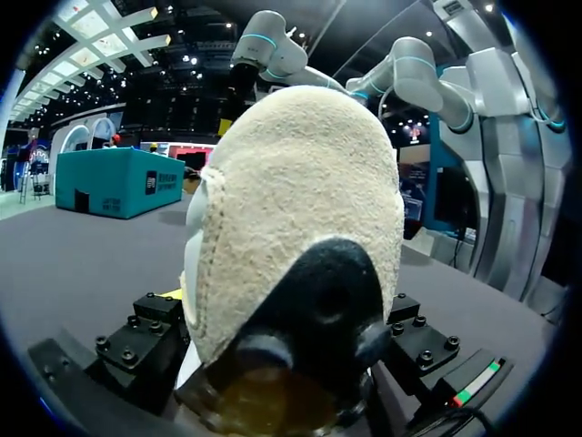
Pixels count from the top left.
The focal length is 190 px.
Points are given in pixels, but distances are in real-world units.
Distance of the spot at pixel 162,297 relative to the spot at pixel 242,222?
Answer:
~6.1cm
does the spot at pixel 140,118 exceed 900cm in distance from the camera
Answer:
No
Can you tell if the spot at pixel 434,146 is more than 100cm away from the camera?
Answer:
Yes
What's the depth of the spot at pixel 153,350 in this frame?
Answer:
~3.9cm
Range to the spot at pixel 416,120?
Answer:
~379.5cm
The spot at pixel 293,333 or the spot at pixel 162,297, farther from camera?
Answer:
The spot at pixel 162,297
